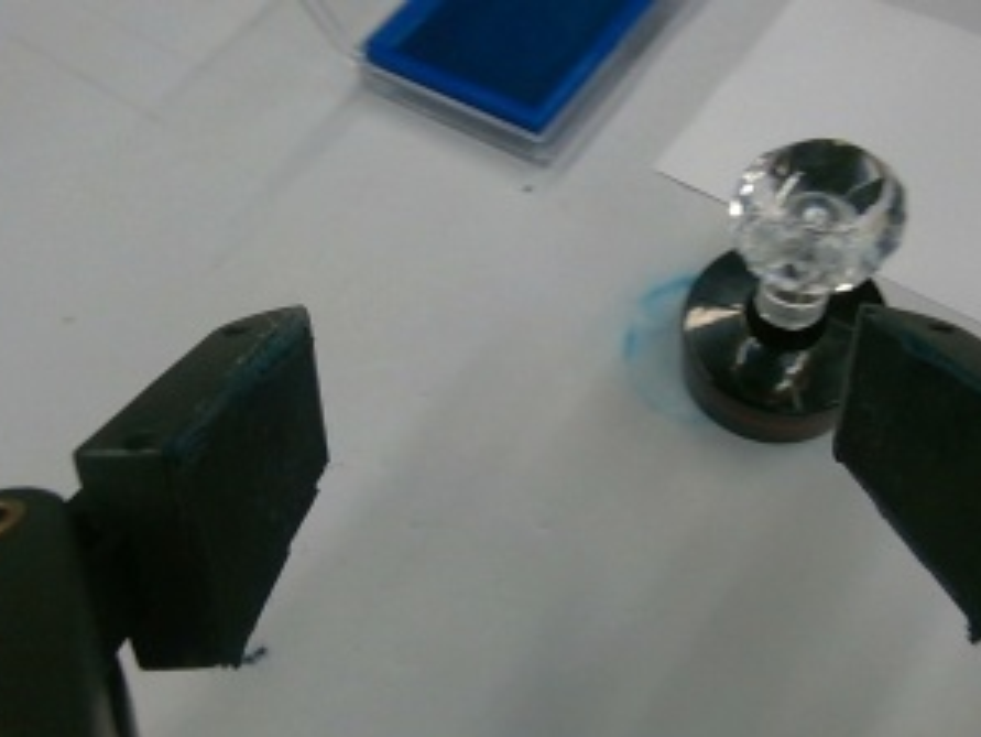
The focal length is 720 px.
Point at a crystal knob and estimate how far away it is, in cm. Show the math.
Location: (820, 193)
Edges: (756, 159), (859, 283)
Size in the image = √((859 − 756)² + (283 − 159)²) = 161 px
True size ≈ 3.4 cm
Depth = focal length × true size / size in the image = 720 × 3.4 / 161 = 15.2 cm
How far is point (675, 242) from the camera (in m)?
0.227
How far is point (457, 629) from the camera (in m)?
0.187
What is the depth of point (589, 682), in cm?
17.7
